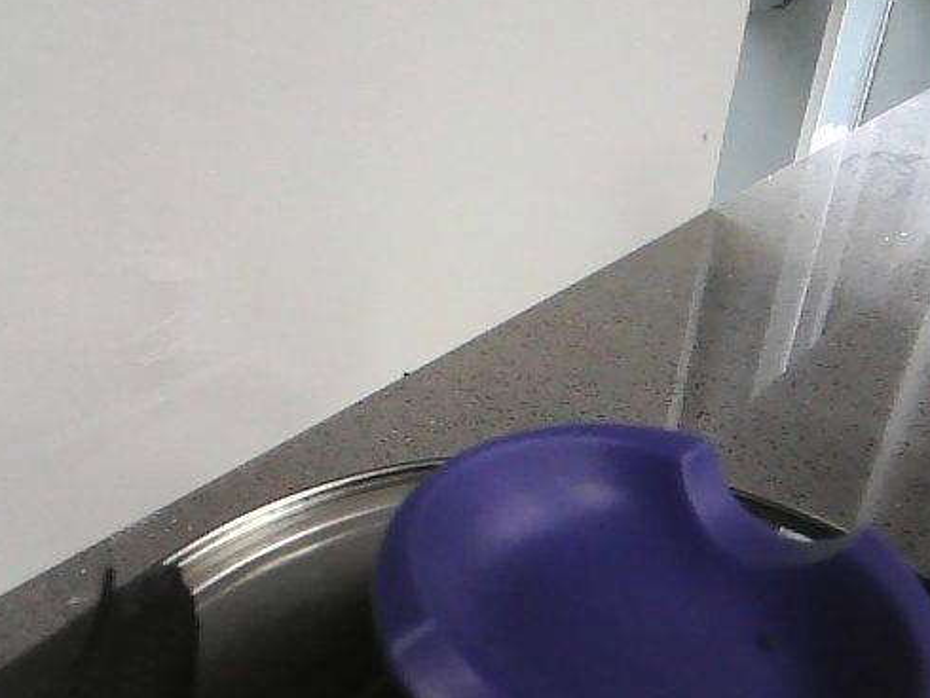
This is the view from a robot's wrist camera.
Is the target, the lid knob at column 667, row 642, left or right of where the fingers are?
right

